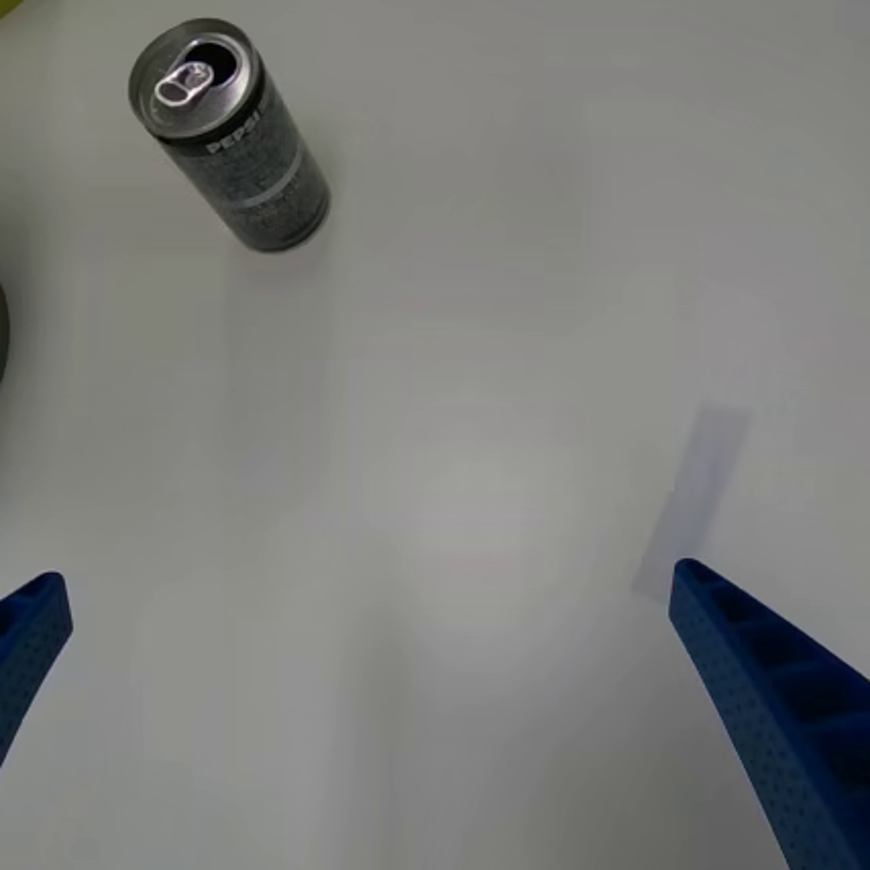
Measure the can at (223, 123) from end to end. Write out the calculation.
Real size: about 11.0 cm
Opposite edges: (163, 33), (302, 242)
Apparent size = sqrt((302 - 163)^2 + (242 - 33)^2) = 251 px
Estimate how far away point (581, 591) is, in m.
0.316
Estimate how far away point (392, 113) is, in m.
0.400
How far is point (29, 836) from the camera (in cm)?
33.3
